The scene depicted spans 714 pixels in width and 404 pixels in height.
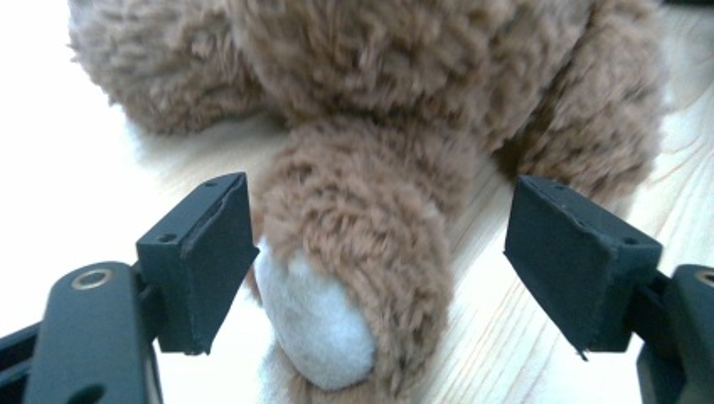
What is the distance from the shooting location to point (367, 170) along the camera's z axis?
0.342 ft

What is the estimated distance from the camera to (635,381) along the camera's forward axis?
12.7cm

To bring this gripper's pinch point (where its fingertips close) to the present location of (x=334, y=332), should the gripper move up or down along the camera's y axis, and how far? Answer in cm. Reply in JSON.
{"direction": "down", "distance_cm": 3.4}

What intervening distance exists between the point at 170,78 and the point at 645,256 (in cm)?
18.0

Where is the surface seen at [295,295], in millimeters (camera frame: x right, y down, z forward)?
(-18, 27, 104)

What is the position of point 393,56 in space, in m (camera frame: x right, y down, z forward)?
(0.011, -0.045, 0.114)

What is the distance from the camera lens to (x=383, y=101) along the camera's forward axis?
124 millimetres

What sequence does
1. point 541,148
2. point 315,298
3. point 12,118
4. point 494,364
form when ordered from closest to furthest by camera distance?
point 315,298
point 494,364
point 541,148
point 12,118

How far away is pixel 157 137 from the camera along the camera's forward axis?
0.181m

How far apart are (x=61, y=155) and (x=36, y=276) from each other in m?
0.063

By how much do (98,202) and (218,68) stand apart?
79 millimetres

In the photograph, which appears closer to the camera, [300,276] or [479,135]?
[300,276]

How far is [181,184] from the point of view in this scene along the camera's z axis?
0.166 meters

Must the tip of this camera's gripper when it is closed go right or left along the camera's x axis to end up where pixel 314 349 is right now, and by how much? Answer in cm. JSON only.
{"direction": "left", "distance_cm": 2.2}

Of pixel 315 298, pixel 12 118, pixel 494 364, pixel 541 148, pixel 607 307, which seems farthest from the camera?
pixel 12 118

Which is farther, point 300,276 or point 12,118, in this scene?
point 12,118

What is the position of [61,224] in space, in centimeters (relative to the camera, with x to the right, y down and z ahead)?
(-12.4, 0.9, 15.2)

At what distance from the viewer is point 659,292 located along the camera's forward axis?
0.071 m

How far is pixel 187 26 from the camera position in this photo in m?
0.151

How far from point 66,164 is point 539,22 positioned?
0.672 feet

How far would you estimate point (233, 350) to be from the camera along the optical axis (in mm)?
127

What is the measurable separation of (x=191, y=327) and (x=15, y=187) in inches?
6.00

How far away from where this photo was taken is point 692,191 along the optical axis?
0.575 feet

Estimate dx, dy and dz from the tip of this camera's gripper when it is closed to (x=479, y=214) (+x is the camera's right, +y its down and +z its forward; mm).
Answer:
(45, 4, 52)

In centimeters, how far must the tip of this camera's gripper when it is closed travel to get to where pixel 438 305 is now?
3.2

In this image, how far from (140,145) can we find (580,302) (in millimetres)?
190

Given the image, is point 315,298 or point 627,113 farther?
point 627,113
